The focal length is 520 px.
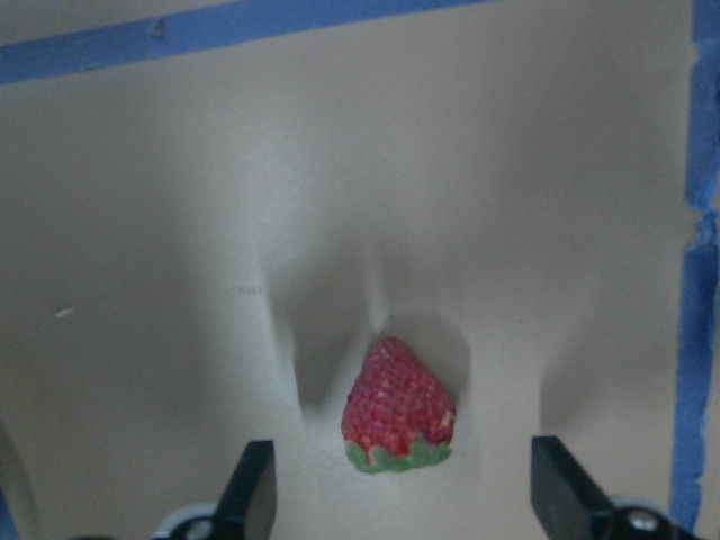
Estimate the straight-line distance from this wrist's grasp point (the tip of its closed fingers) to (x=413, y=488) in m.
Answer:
0.02

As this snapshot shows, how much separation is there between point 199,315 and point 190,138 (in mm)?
53

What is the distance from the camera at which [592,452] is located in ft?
0.53

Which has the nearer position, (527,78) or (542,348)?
(527,78)

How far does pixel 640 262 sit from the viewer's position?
5.67 inches

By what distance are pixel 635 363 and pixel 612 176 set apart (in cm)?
5.6

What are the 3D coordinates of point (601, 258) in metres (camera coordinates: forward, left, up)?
(0.145, -0.066, 0.004)

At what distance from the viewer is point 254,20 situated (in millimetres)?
134

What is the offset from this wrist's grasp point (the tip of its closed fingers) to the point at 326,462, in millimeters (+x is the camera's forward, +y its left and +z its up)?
(12, 24, -5)

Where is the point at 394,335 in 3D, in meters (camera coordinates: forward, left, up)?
(0.157, -0.010, -0.019)

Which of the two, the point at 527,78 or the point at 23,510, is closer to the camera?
the point at 527,78

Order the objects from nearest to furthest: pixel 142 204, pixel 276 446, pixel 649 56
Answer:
pixel 649 56 < pixel 142 204 < pixel 276 446

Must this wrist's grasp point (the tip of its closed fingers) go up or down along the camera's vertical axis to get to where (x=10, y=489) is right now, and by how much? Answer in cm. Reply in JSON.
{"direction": "down", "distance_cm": 2.1}

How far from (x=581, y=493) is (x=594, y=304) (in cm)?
5.3

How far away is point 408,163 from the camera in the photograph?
0.464ft

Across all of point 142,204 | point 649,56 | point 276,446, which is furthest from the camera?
point 276,446

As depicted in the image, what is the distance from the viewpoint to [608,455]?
0.16 metres

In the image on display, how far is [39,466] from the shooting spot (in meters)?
0.18

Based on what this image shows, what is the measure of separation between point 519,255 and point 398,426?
0.188 feet

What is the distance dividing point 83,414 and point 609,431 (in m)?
0.17

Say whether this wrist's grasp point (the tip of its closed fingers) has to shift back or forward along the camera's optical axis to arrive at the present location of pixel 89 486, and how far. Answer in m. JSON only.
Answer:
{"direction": "forward", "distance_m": 0.023}

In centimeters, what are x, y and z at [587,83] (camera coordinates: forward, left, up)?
(13.2, -5.7, 4.7)

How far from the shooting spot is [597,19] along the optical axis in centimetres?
12.7

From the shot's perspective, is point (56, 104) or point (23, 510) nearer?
point (56, 104)

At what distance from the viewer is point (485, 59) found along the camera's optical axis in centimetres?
13.2

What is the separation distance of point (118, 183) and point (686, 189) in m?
0.16

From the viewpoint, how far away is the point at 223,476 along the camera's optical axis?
0.18m
